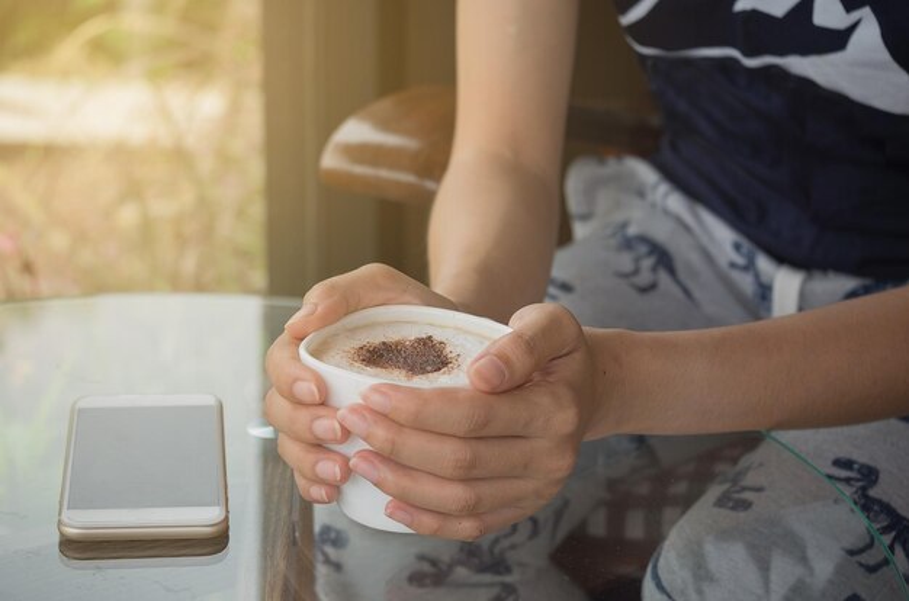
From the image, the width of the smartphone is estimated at 2.9 inches.
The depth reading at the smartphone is 34.9 inches.
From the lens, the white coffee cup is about 31.5 inches away.
